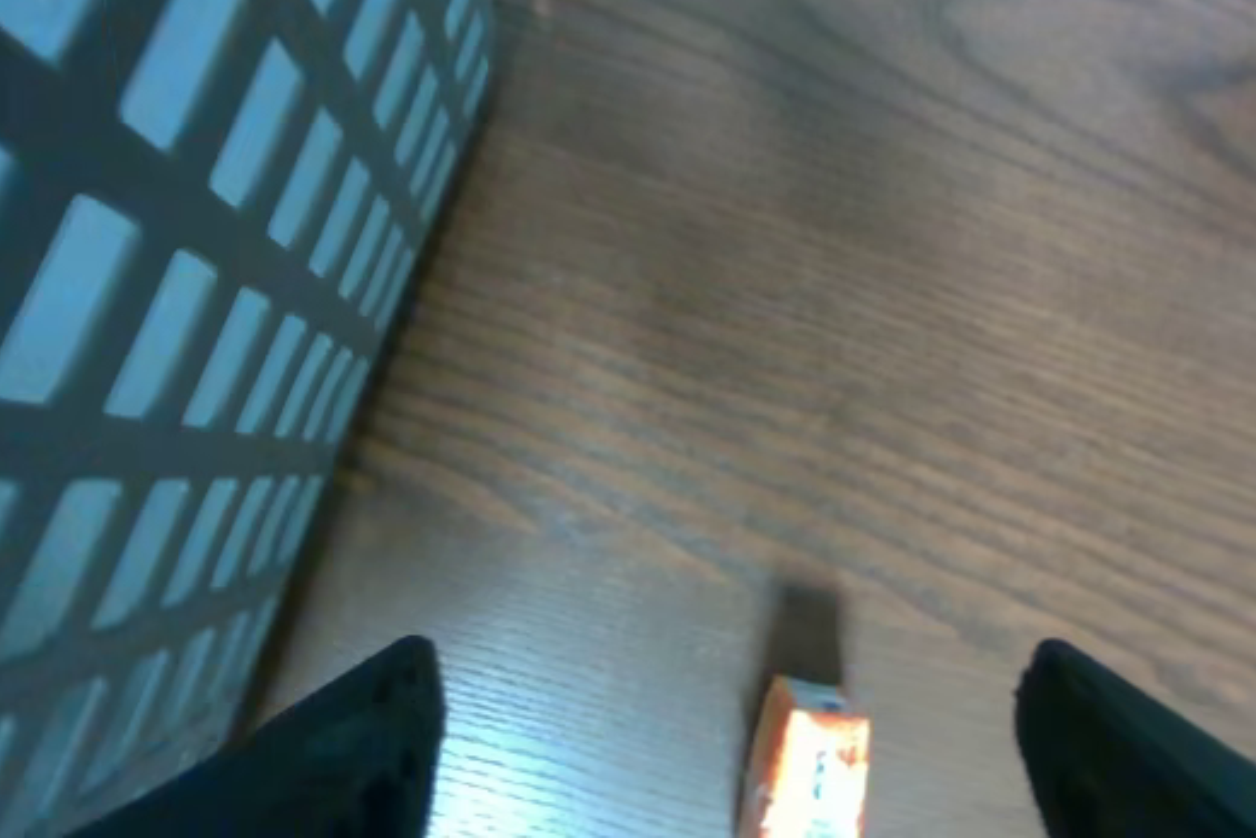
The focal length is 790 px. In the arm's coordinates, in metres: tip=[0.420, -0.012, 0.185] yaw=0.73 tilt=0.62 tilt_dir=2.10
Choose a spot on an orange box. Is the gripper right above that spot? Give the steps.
Orange box: pixel (807, 769)
Going straight down, the gripper lands at: (646, 577)
Gap right in the picture ≈ 0.047 m
Gap up in the picture ≈ -0.053 m
Picture right, in the arm's axes = (cos(yaw), sin(yaw)) = (cos(0.73), sin(0.73)) = (0.745, 0.667)
Picture up, in the arm's axes = (-sin(yaw), cos(yaw)) = (-0.667, 0.745)
Move = gap right · picture right + gap up · picture up = 0.047 · (0.745, 0.667) + (-0.053) · (-0.667, 0.745) = (0.070, -0.008) m
Goal = tip + move = (0.420, -0.012) + (0.070, -0.008) = (0.490, -0.020) m
Length of the move = √(0.070² + (-0.008)²) = 0.070 m
Lined up (within 0.02 m)? 0.070 ≥ 0.02, so no
